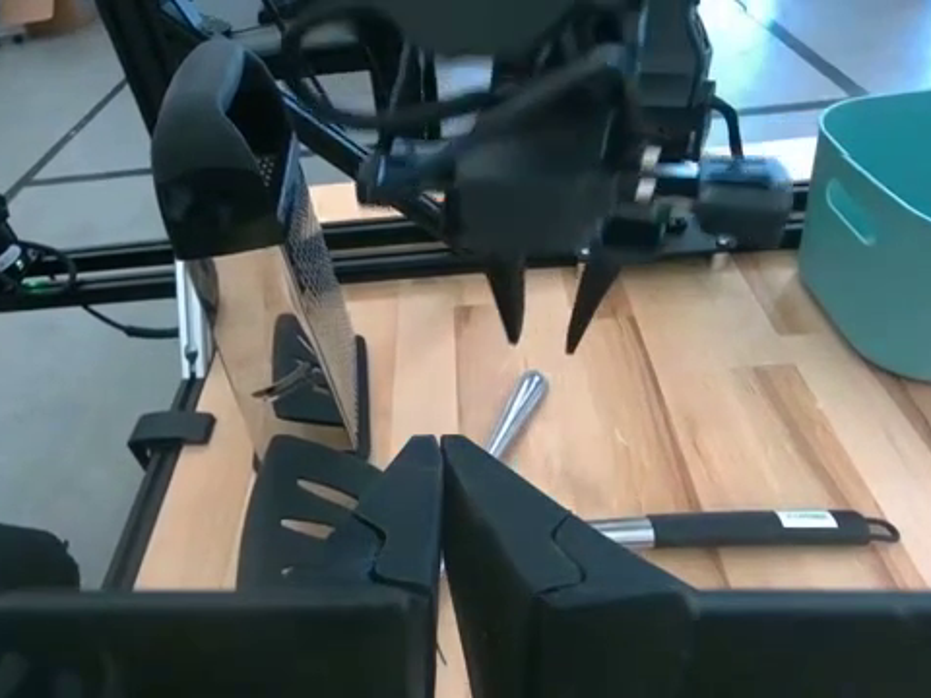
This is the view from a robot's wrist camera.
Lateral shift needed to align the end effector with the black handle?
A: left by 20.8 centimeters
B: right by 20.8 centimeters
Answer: B
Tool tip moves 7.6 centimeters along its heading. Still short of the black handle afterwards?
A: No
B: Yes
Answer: B
